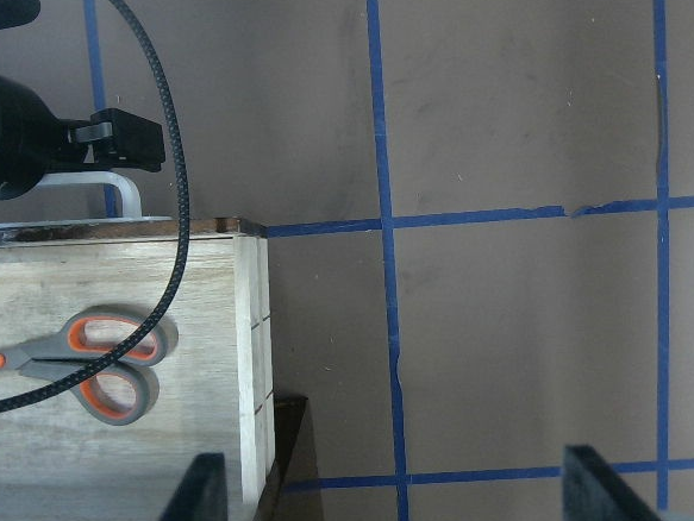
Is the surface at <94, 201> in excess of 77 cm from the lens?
no
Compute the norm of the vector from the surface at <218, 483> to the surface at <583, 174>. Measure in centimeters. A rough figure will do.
44 cm
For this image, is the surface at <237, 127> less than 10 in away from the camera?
no
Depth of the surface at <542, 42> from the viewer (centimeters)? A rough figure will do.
47 cm
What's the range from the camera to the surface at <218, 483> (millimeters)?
138 mm
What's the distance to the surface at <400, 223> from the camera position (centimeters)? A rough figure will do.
49 cm
